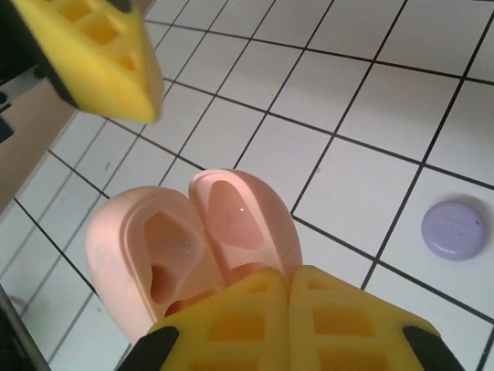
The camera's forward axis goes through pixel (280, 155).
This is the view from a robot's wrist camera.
### What is the position of the lilac disc relative to the gripper's fingertip point, as x, y, z in m with camera axes x right, y up, z backward?
(0.136, -0.025, -0.194)

